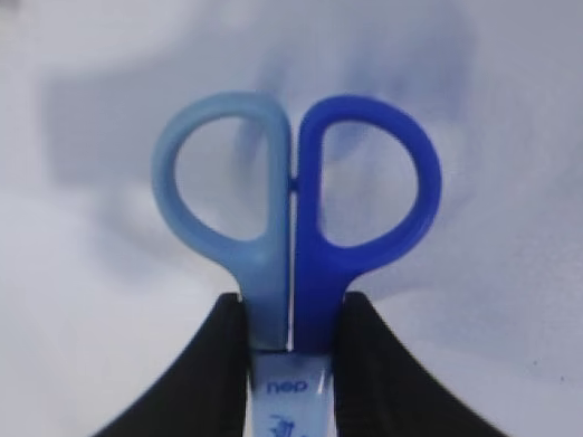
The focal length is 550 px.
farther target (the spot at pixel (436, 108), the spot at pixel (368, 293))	the spot at pixel (368, 293)
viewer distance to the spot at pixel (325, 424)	0.125 meters
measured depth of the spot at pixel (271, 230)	0.106 meters
